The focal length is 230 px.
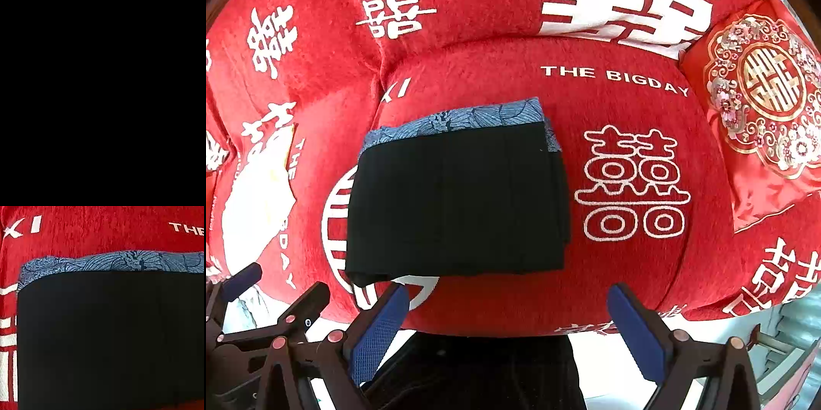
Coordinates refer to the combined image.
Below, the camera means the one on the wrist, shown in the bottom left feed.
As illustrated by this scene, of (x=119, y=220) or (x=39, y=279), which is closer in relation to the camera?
(x=39, y=279)

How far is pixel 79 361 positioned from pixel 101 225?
274mm

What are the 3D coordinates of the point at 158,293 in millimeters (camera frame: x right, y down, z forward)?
(67, -19, 261)

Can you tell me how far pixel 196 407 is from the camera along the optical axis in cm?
30.2

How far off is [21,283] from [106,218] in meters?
0.227

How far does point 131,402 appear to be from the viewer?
0.211m

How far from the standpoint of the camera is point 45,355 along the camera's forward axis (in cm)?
22.3

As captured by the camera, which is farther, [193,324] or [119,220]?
[119,220]

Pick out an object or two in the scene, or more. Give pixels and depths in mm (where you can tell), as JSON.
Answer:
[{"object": "blue patterned band", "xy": [117, 262]}, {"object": "black pants", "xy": [125, 344], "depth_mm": 233}]

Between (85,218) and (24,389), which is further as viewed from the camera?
(85,218)

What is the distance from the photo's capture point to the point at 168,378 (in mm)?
226

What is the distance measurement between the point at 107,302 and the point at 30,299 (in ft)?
0.287

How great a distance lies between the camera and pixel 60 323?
23.6cm

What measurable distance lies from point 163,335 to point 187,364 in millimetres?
43

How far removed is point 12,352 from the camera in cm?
29.9

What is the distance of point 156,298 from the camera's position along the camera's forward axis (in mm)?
258

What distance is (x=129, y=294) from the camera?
256mm

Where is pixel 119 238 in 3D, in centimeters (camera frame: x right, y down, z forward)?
(3.5, -12.3, 38.9)
